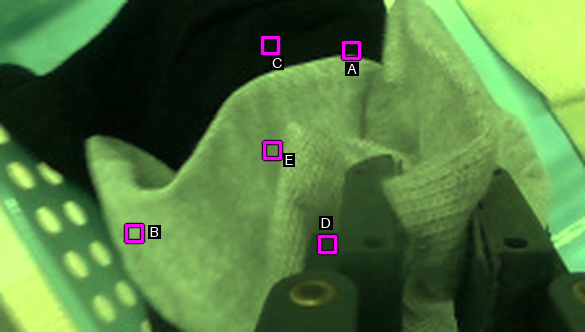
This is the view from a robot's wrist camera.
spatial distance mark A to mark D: 10.9 cm.
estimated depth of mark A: 18.6 cm.
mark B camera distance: 14.6 cm.
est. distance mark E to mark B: 4.3 cm.
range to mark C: 18.4 cm.
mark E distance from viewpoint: 16.3 cm.
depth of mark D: 9.0 cm.
